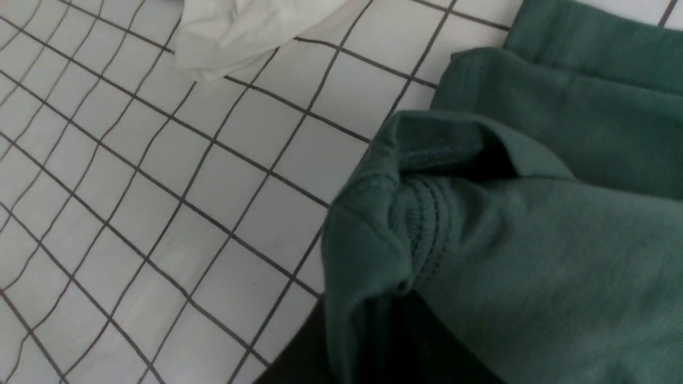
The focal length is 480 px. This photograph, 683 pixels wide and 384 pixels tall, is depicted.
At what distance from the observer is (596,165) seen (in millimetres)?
218

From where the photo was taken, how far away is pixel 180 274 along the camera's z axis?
0.956 feet

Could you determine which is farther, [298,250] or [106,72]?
[106,72]

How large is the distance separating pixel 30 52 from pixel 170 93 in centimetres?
23.2

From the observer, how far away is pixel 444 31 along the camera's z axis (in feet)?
0.857

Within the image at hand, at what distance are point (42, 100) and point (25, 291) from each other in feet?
0.590

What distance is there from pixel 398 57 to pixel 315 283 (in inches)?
5.20

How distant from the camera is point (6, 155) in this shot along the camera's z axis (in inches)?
17.13

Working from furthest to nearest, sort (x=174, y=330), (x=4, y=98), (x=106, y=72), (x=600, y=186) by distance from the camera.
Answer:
(x=4, y=98)
(x=106, y=72)
(x=174, y=330)
(x=600, y=186)

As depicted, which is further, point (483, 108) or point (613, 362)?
point (483, 108)

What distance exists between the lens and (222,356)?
0.256 m

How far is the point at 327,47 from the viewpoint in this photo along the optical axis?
0.298 metres

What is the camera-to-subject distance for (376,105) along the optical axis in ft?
0.873

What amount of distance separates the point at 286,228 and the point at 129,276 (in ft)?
0.394

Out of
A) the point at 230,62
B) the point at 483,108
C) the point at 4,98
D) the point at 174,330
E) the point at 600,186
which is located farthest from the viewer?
the point at 4,98

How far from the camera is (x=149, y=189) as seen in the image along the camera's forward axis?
0.330 metres

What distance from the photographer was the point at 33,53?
475 millimetres

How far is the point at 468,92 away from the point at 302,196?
0.104 m

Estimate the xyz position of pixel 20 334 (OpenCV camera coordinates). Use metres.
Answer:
(-0.235, 0.095, 0.343)

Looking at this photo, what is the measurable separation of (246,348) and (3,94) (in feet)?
1.329

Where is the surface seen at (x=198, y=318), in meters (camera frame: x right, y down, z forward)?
(-0.086, 0.066, 0.273)

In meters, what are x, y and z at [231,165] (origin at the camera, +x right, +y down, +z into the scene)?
(-0.075, -0.022, 0.303)

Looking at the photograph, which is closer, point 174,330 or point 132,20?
point 174,330
